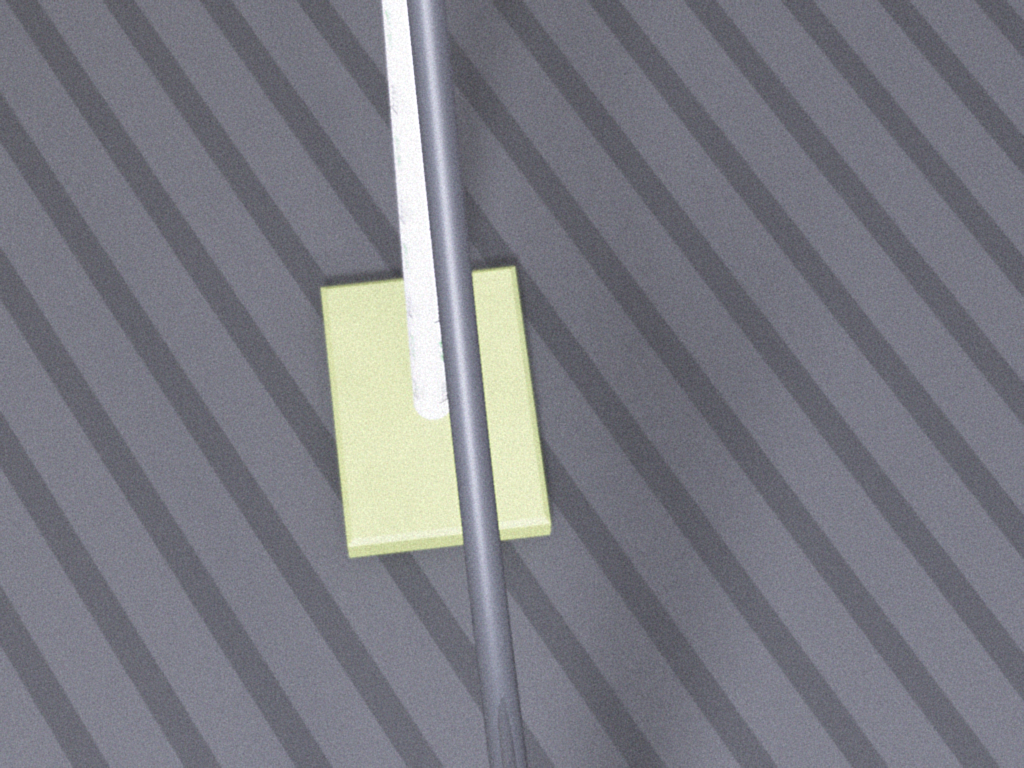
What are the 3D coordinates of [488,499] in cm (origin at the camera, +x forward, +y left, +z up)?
(55.8, 0.5, -2.6)

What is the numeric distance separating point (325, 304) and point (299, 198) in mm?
55

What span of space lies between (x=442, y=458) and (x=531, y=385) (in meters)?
0.050

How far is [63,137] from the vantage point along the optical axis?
95.1 cm

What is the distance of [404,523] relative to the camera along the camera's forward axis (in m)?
0.871

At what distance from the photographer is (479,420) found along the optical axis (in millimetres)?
557

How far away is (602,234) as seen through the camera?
0.935 m

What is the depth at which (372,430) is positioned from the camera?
0.886 metres

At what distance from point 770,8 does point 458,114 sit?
132 millimetres

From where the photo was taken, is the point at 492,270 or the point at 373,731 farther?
the point at 492,270

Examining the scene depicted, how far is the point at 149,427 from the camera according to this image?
0.902 m

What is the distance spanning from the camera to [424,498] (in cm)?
87.5

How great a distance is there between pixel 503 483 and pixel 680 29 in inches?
8.26

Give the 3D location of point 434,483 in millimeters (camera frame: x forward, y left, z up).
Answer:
(878, 27, -35)

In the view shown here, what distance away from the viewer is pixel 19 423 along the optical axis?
0.902 m

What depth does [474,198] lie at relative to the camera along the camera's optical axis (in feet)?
3.087

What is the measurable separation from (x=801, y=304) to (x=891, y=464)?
2.79 inches

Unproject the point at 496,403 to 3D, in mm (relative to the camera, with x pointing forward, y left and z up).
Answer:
(890, 6, -7)

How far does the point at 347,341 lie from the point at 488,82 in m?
0.129
